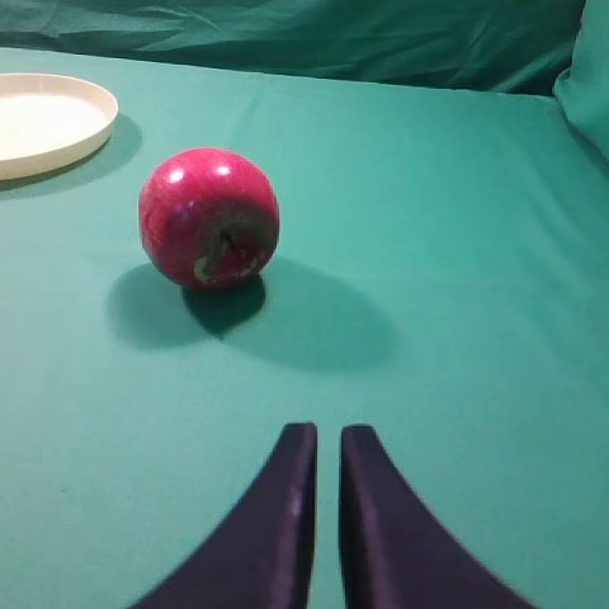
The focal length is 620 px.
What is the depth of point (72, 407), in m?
0.302
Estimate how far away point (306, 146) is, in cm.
54.2
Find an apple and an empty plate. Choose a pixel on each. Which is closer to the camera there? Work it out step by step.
Apple: pixel (208, 217), depth ≈ 32.7 cm
Empty plate: pixel (8, 123), depth ≈ 53.7 cm
Comparison: 32.7 < 53.7
Closer: apple
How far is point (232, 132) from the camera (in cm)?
55.7
